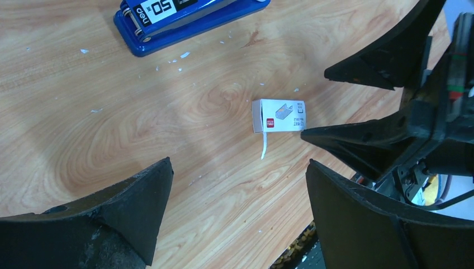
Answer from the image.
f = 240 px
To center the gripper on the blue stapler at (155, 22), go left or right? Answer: left
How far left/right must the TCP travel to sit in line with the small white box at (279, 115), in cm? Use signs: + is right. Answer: 3.6
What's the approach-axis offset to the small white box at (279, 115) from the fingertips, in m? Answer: 0.077
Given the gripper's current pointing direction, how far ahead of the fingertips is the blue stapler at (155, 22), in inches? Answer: 2.7
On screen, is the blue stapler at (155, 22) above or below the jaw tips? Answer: above
